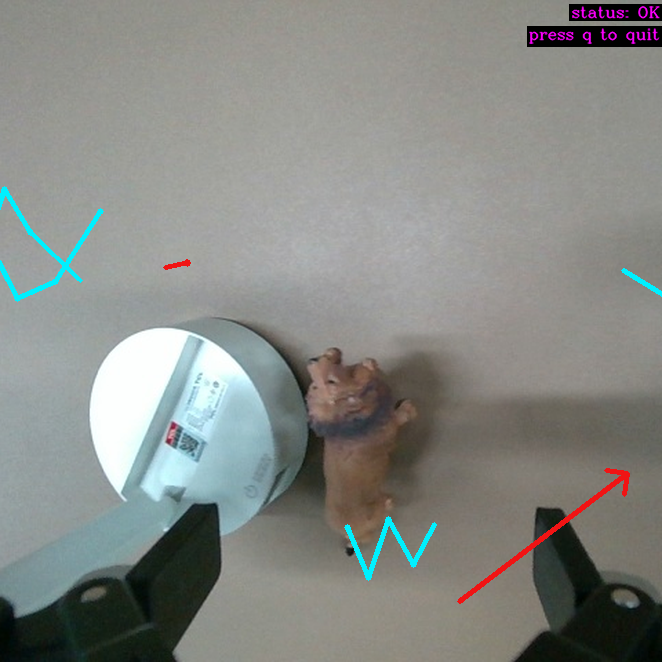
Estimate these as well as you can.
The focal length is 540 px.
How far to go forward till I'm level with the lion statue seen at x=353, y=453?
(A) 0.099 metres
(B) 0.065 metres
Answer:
(B)
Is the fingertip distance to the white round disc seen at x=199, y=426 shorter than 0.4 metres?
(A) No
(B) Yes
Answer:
(B)
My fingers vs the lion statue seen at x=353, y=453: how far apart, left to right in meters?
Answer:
0.014 metres to the left.
